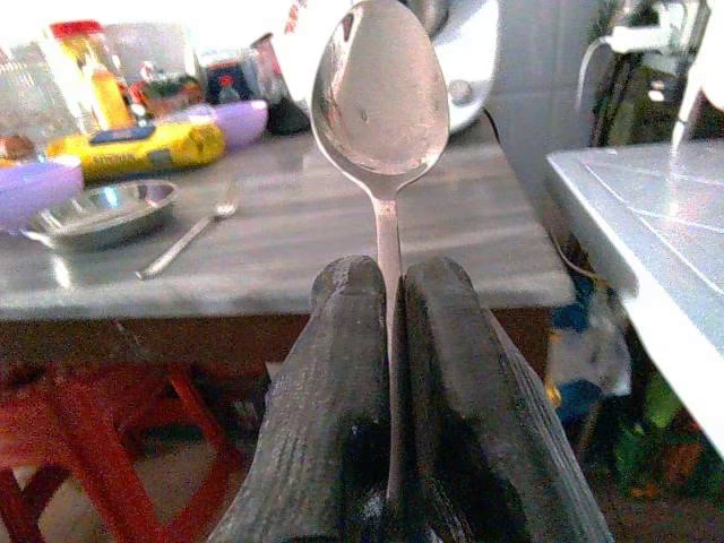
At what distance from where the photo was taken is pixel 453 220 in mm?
417

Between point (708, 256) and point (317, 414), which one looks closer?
point (317, 414)

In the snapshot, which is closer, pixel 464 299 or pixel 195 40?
pixel 464 299

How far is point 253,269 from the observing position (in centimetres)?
37.6

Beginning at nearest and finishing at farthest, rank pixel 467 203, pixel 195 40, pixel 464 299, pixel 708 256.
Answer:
pixel 464 299, pixel 708 256, pixel 467 203, pixel 195 40

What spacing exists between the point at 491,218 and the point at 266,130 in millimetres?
608

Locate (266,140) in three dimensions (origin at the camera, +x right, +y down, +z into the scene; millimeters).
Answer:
(-175, -231, 846)

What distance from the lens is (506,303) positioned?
1.026ft

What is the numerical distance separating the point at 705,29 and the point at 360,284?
71.9cm

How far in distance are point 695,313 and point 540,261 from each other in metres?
0.098

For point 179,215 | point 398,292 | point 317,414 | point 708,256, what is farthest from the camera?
point 179,215

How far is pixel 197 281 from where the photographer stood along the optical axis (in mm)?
373

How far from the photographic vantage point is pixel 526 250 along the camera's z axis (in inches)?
13.65

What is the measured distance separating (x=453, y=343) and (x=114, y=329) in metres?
0.409

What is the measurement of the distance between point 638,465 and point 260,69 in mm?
1044

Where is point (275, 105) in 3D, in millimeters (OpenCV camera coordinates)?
(-162, -304, 869)

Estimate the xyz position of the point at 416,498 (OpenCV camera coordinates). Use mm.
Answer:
(9, 35, 69)

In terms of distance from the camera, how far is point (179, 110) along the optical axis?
86.3 centimetres

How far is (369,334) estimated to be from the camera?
0.068 meters

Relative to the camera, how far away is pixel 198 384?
992 mm

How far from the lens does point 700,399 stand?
245mm

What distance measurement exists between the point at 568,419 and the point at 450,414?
2.425 feet

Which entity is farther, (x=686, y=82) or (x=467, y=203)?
(x=686, y=82)
